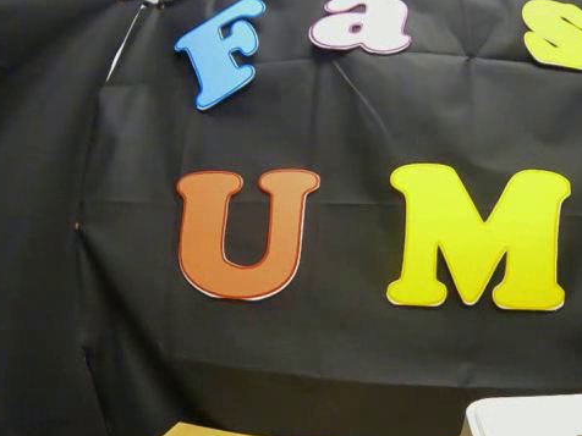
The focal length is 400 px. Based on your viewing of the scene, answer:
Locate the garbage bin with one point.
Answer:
(543, 426)

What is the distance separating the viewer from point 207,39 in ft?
2.783

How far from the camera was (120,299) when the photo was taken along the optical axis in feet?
2.294

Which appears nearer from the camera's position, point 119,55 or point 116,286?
point 116,286

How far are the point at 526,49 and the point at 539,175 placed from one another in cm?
34.5

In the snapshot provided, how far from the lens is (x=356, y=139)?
69.2cm

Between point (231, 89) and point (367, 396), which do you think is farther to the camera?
point (231, 89)

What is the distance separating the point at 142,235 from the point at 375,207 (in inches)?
17.58

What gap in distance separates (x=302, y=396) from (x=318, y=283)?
0.766 feet

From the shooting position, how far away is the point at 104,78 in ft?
2.580

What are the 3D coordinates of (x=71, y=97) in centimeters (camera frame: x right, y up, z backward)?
(-48.0, 31.6, -70.5)

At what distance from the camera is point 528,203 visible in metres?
0.568

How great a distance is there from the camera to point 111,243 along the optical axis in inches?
28.04

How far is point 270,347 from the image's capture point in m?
0.645

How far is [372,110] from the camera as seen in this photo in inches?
27.46

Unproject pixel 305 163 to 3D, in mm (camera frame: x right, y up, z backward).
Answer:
(23, 116, -709)

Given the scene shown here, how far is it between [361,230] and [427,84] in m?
0.353

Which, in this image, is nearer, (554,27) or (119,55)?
(554,27)
